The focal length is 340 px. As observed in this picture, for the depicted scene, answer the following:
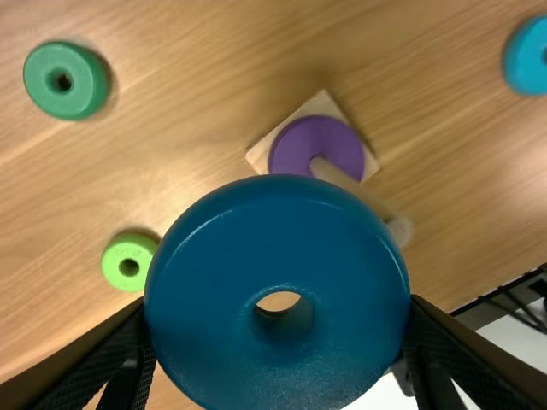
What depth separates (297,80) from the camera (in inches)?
11.02

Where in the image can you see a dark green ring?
(66,79)

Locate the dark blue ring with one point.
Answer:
(279,231)

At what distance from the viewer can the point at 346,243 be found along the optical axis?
7.7 cm

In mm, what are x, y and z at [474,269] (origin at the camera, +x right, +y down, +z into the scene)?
(206, 69, 344)

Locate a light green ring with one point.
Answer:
(130, 260)

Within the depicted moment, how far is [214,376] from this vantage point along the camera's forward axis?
0.267 feet

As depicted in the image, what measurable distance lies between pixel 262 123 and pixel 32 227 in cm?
22.3

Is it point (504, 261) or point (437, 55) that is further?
point (504, 261)

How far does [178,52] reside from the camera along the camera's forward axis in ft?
0.873

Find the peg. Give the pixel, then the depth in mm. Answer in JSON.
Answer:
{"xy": [337, 171], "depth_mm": 231}

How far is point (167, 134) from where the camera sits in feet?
0.925

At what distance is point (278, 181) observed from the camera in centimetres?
7.8

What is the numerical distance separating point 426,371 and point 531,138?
334 mm

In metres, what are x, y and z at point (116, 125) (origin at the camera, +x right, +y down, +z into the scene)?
(-0.133, -0.065, 0.276)

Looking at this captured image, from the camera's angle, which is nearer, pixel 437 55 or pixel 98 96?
pixel 98 96

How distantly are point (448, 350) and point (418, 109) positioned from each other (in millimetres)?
273

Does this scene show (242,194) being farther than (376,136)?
No

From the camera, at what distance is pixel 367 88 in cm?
28.7

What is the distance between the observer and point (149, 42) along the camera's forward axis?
26.2 cm

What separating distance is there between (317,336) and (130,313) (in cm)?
4.5
